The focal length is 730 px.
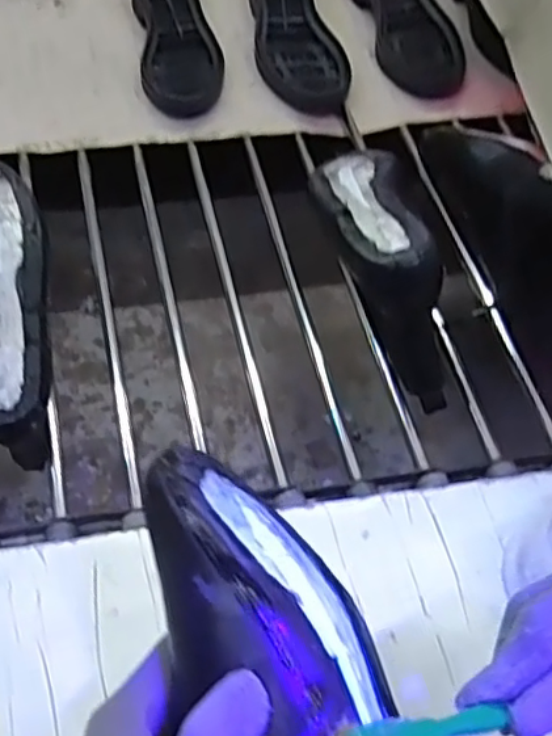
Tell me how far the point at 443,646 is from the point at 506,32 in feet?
2.021

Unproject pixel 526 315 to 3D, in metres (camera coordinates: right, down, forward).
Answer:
(0.226, -0.045, 0.690)

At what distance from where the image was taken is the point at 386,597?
0.492 meters

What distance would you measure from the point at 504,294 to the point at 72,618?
0.479 m

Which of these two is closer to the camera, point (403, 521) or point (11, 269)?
point (403, 521)

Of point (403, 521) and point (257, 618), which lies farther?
point (403, 521)

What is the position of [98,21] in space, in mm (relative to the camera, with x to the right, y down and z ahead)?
(-213, -411, 911)

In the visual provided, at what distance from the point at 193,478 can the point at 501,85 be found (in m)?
0.727

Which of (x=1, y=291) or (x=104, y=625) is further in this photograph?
(x=1, y=291)

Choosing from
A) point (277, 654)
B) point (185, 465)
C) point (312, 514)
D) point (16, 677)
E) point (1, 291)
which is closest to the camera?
point (277, 654)

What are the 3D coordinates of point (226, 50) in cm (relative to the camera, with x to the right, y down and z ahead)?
(-6.0, -36.7, 89.5)

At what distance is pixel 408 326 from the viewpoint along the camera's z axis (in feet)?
2.030

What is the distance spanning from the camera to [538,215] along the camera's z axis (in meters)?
0.667

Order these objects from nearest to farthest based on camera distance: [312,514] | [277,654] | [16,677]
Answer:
[277,654] < [16,677] < [312,514]

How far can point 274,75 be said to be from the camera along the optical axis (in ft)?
2.849

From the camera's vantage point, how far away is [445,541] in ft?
1.712

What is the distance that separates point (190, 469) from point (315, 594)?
77 mm

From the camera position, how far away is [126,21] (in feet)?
2.981

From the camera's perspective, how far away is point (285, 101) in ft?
2.792

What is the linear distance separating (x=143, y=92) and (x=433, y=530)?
1.924 feet

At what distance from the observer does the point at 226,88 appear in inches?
33.67

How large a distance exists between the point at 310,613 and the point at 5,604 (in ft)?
0.871

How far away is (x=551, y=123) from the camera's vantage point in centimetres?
65.4
